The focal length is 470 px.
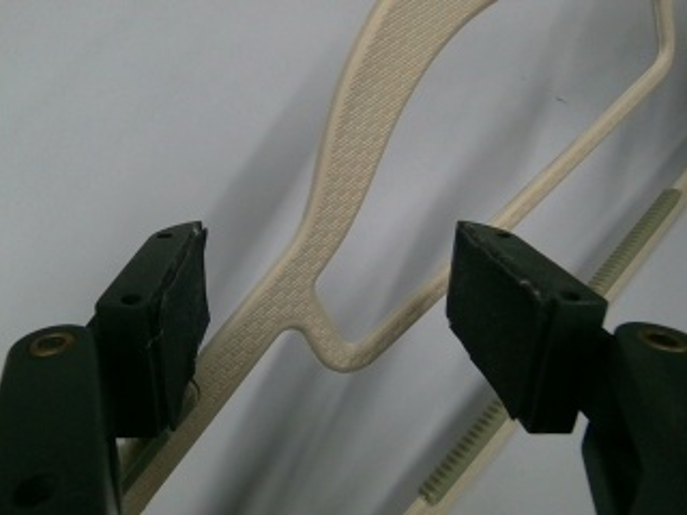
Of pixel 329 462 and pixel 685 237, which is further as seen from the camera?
pixel 685 237

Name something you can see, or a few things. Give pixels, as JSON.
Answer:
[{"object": "shoulder", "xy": [351, 170]}]

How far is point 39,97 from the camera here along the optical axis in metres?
0.165

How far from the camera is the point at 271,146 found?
0.576 ft

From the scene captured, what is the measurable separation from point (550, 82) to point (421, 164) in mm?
82

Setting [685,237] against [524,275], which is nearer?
[524,275]

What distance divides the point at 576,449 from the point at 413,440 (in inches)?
2.09

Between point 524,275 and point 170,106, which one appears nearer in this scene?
point 524,275

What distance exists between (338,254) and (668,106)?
0.175 meters

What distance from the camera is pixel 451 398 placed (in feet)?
0.497

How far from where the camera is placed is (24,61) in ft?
0.558

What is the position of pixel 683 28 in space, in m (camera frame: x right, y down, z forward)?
(0.169, -0.115, 0.249)

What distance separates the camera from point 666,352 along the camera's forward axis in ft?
0.240

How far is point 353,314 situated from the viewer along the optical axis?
0.511ft

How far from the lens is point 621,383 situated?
7.0 cm

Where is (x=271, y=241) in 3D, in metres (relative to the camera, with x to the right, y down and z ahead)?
(-0.025, -0.006, 0.161)

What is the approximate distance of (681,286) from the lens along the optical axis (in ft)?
0.610
